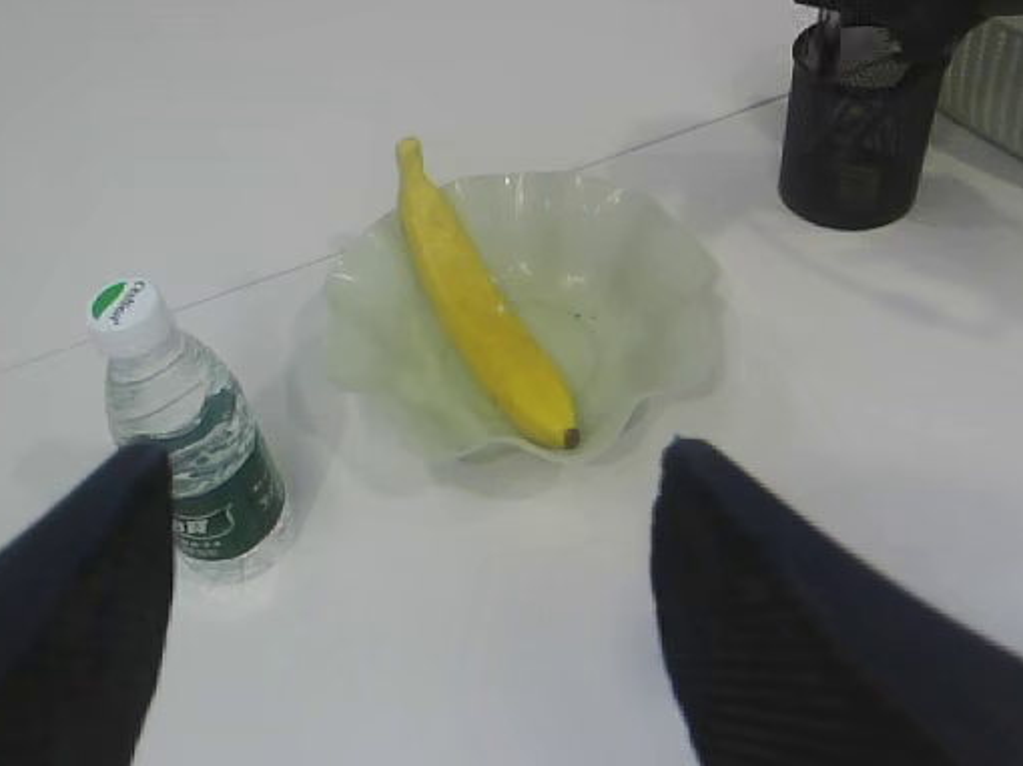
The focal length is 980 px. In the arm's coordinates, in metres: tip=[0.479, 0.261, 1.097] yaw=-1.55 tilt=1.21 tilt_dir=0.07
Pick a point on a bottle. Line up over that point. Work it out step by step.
Bottle: pixel (187, 456)
Where the gripper would land: below the image
Gap right in the image ≈ -0.123 m
Gap up in the image ≈ 0.188 m
Image right, in the arm's axes = (cos(yaw), sin(yaw)) = (cos(-1.55), sin(-1.55)) = (0.021, -1.000)
Image up, in the arm's axes = (-sin(yaw), cos(yaw)) = (1.000, 0.021)
Move = gap right × image right + gap up × image up = -0.123 × (0.021, -1.000) + 0.188 × (1.000, 0.021) = (0.185, 0.127) m
New position = tip + move = (0.479, 0.261) + (0.185, 0.127) = (0.664, 0.388) m
Length of the move = √(0.185² + 0.127²) = 0.224 m
Lined up before moving (within 0.02 m)? 0.224 ≥ 0.02, so no
